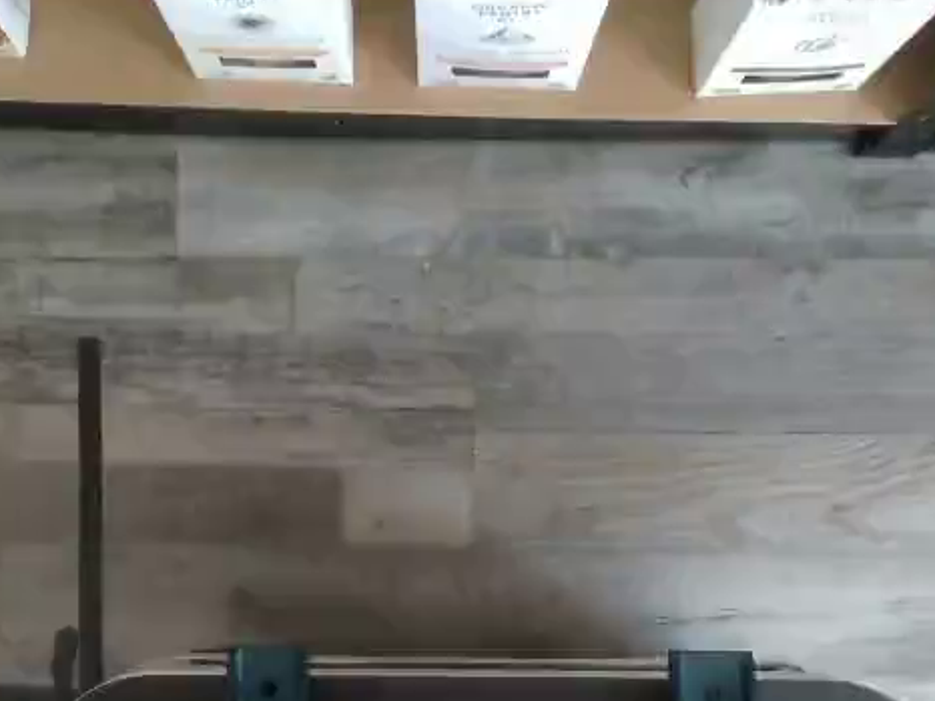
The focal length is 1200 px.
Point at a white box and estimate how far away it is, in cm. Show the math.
Location: (765, 41)
Edges: (693, 43), (903, 43)
Size in pixels = 903 − 693 = 210 px
Actual size ≈ 14.8 cm
Distance = focal length × actual size ÷ size in pixels = 1200 × 14.8 ÷ 210 = 84.6 cm
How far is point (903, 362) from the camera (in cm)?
98.7
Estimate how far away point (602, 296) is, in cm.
99.1
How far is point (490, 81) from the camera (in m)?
0.91
